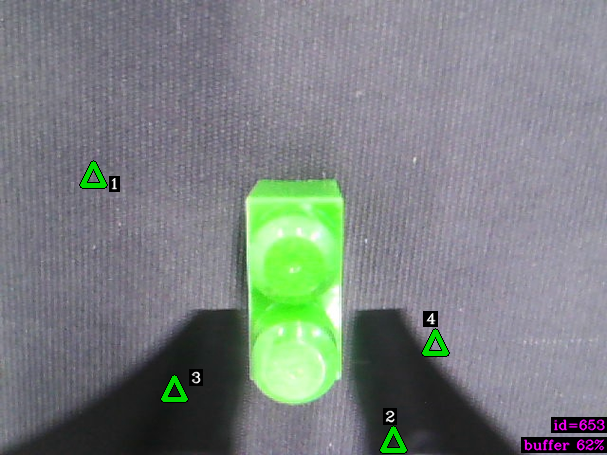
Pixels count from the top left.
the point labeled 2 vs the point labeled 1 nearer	The point labeled 2.
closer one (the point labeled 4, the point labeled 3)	The point labeled 3.
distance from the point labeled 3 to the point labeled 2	34 mm.
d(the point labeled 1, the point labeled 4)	153 mm.
